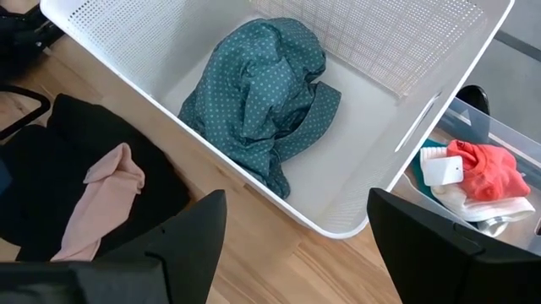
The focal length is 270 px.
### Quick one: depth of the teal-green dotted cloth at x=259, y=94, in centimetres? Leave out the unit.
33.0

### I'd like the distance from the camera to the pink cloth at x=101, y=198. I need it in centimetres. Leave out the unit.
35.6

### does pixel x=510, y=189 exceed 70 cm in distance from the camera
No

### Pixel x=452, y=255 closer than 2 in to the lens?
No

